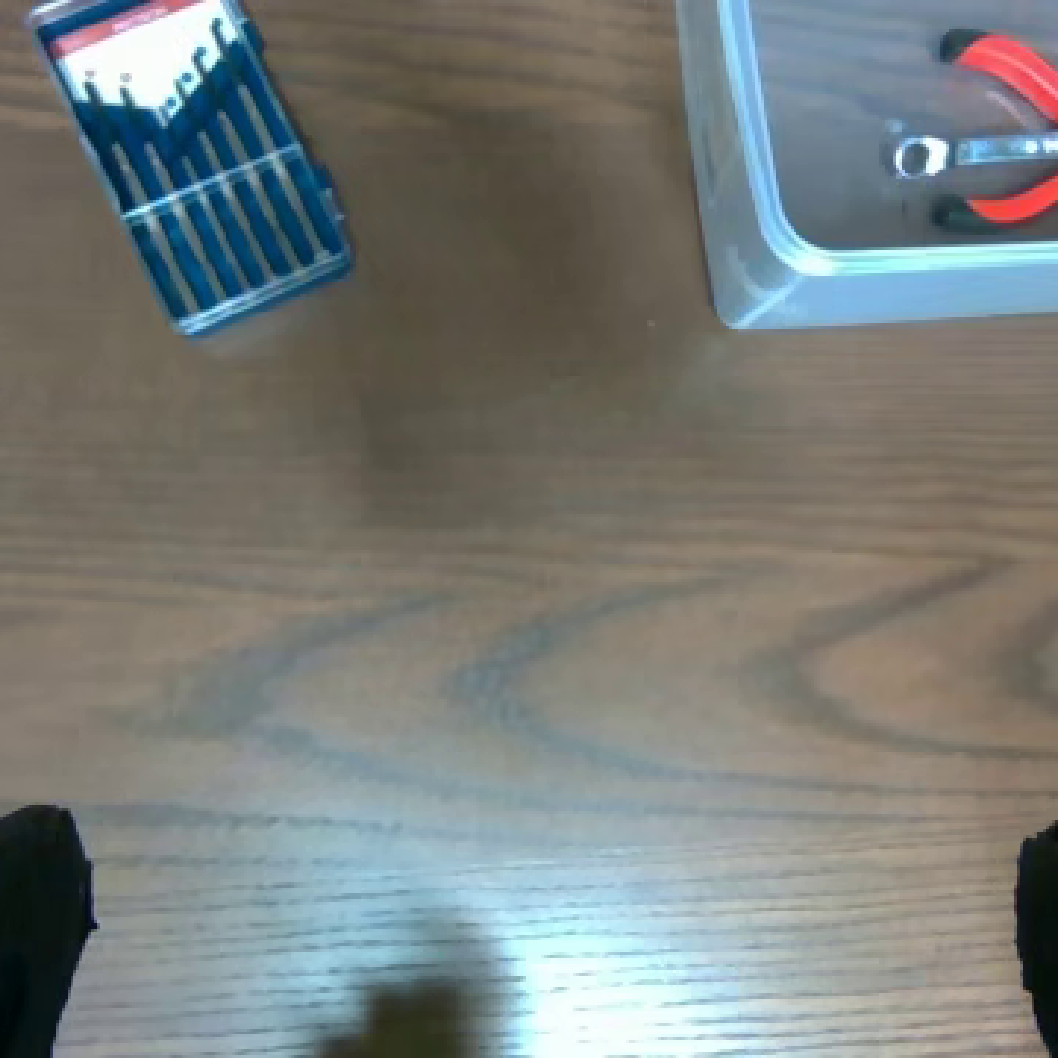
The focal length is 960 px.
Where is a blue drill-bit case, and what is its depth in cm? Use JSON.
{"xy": [218, 189], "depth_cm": 34.5}
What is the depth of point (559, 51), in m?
0.376
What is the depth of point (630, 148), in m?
0.375
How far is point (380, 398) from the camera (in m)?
0.354
